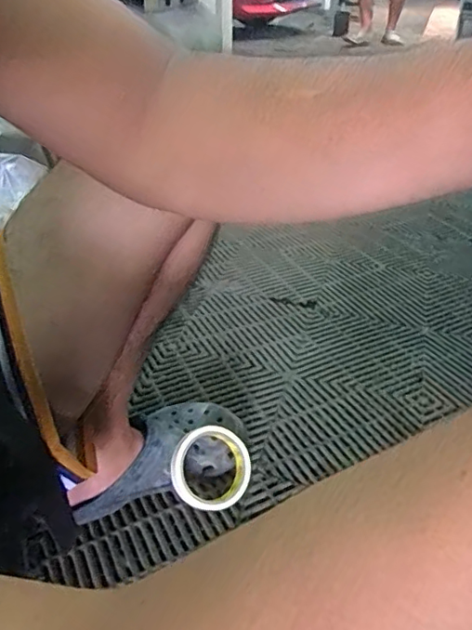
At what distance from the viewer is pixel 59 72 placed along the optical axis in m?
0.26

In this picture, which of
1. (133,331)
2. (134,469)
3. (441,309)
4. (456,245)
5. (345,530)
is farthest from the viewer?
(456,245)

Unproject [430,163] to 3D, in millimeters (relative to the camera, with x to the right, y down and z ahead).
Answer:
(77, -60, 211)

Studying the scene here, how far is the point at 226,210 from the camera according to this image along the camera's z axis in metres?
0.28

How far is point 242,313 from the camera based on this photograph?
100.1 cm

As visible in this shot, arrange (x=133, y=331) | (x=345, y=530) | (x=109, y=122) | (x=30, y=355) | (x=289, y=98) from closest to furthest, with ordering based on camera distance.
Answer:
(x=345, y=530), (x=289, y=98), (x=109, y=122), (x=30, y=355), (x=133, y=331)

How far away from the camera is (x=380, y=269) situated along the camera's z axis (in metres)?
1.15

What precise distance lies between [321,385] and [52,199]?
51.6cm

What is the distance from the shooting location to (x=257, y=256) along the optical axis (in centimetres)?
117.5

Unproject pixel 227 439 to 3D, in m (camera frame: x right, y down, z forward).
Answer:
(-0.011, 0.151, 0.669)

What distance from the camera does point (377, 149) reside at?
21.8cm

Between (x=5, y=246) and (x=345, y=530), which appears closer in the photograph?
(x=345, y=530)

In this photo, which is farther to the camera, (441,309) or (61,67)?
(441,309)

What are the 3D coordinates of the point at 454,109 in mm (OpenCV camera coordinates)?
(79, -74, 192)

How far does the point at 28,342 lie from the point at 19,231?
0.323 ft

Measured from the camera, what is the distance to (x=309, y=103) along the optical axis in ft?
0.74

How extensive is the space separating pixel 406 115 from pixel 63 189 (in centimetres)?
35.2

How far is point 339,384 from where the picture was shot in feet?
2.77

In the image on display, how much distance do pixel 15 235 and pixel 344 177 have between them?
342 mm

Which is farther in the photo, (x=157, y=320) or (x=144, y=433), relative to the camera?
(x=144, y=433)

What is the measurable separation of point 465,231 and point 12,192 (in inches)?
41.94

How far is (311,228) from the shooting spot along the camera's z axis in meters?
1.27

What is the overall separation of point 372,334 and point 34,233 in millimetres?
647
